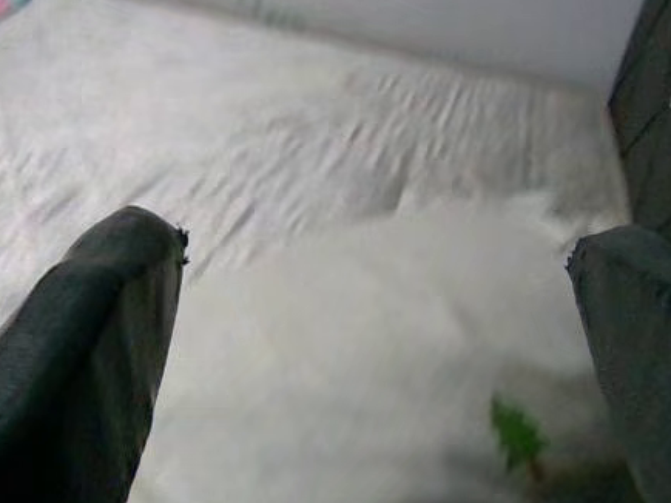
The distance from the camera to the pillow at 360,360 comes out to 417 mm.
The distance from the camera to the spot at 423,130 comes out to 1080 mm.
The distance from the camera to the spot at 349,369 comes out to 411 mm.
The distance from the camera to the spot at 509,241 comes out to 557 mm.
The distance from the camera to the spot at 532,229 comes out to 583 mm.
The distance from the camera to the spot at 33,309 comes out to 67 mm.
